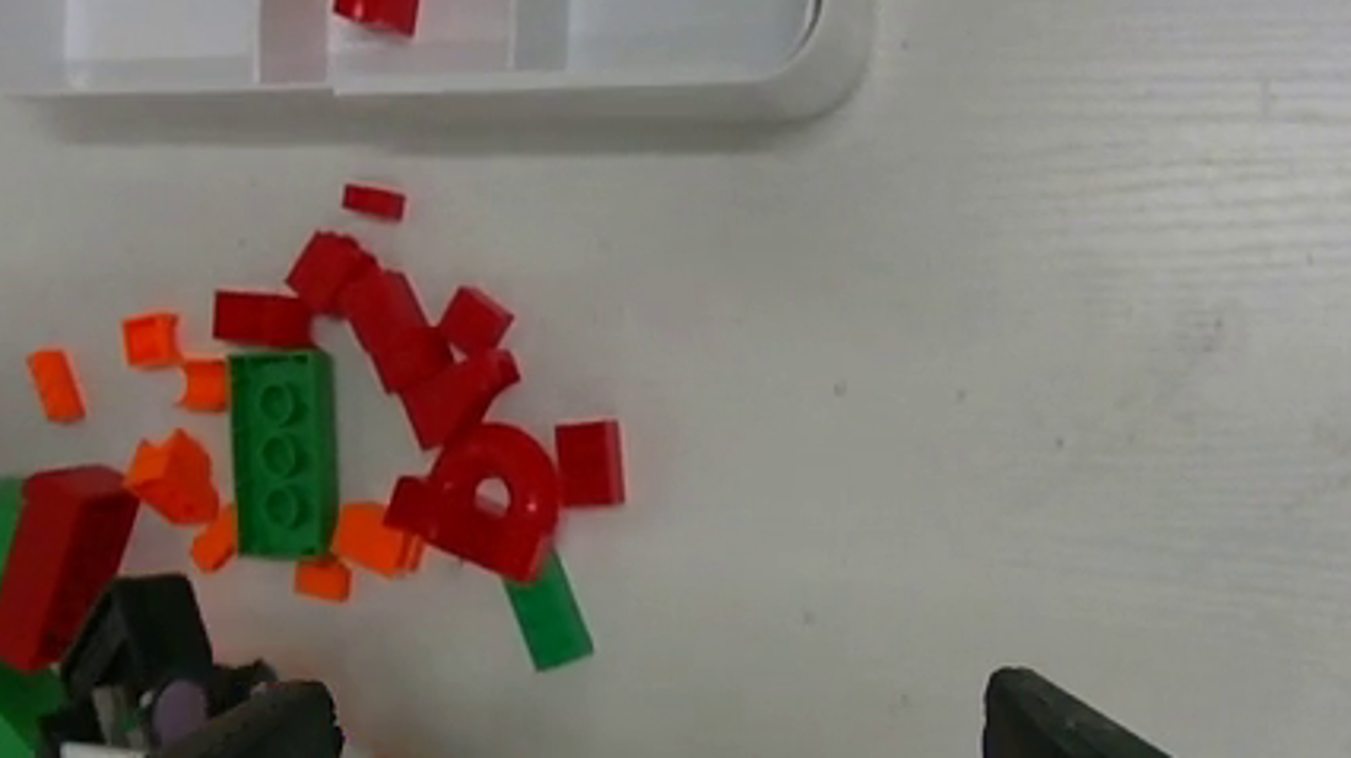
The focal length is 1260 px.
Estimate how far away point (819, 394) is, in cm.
34.2
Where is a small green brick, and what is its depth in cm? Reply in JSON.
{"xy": [283, 388], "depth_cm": 38.3}
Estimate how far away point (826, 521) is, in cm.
34.6
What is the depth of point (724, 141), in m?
0.344
